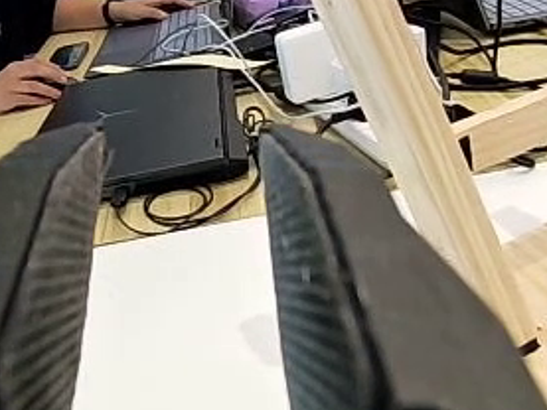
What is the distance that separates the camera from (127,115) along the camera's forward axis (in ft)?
2.36

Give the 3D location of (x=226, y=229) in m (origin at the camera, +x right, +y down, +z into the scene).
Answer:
(-0.040, 0.020, 0.503)

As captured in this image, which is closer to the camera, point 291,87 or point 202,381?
point 202,381

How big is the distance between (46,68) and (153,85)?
0.21 meters

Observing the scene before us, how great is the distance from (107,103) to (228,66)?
17.4 centimetres

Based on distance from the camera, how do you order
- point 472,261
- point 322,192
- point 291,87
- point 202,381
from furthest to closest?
1. point 291,87
2. point 202,381
3. point 472,261
4. point 322,192

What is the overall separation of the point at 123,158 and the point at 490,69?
16.50 inches

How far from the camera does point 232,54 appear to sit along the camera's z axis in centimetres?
85.8

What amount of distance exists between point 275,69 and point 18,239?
0.76m

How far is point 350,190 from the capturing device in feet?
0.25

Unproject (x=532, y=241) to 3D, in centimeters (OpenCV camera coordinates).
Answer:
(15.4, 2.0, 39.7)

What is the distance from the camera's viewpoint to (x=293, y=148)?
86mm

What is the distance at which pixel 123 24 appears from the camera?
1.21m

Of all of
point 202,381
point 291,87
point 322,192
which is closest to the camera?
point 322,192

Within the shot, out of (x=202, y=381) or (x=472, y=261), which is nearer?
(x=472, y=261)

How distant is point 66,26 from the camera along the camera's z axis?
4.064 ft

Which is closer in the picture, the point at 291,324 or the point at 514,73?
the point at 291,324

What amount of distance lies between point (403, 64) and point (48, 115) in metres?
0.63

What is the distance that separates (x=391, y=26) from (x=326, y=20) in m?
0.04

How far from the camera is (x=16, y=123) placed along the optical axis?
0.83 metres

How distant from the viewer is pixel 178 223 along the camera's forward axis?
1.753 ft

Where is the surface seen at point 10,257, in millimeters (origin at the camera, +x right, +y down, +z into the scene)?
(-28, 6, 63)

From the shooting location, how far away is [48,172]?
0.245 feet
